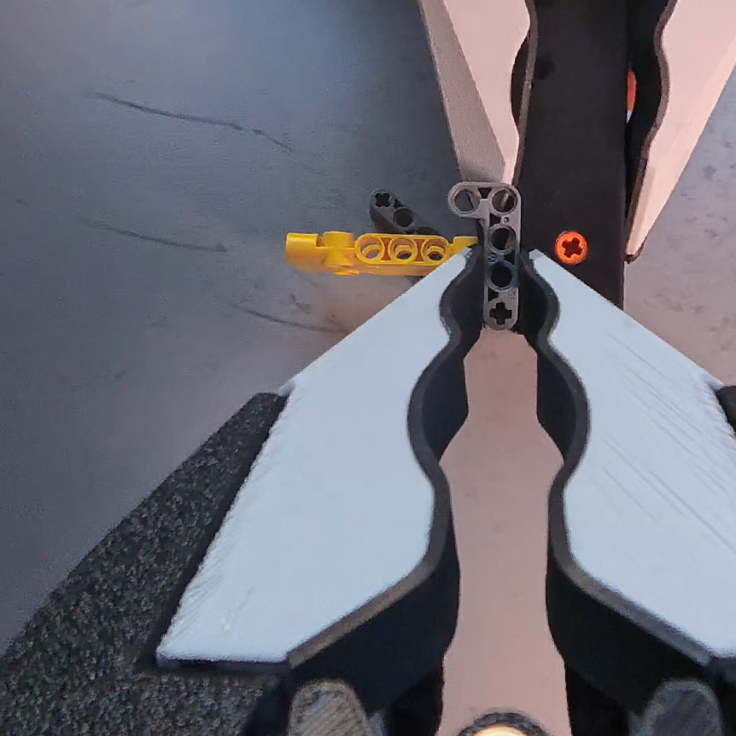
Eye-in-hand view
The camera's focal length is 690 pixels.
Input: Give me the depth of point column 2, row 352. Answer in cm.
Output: Around 20.1 centimeters
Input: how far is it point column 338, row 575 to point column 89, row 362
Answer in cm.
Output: Around 14.6 centimeters
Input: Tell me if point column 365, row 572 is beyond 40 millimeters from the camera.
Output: Yep
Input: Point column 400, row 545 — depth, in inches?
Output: Around 3.0 inches
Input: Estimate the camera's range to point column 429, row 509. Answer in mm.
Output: Around 79 millimeters
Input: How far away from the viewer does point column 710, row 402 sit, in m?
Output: Around 0.086 meters
